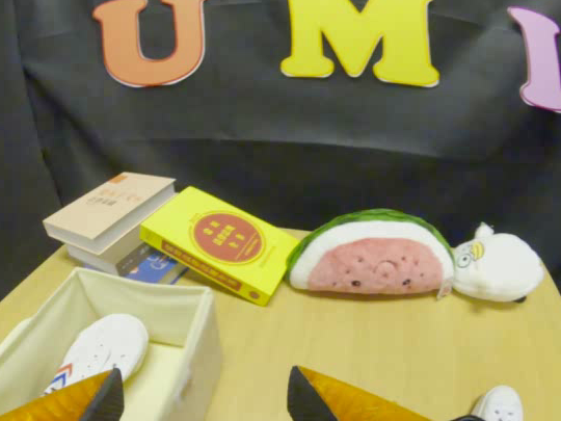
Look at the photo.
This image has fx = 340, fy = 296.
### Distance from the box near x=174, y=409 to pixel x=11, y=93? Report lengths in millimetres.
Approximately 1008mm

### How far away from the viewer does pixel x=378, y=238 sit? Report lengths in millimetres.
Approximately 511mm

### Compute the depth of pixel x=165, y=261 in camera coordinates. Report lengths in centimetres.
Approximately 55.2cm

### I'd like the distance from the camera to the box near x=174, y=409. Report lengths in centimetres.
Approximately 21.2cm

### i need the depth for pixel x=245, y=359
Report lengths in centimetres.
Approximately 42.1cm

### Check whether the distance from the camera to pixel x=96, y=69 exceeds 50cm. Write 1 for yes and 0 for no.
1

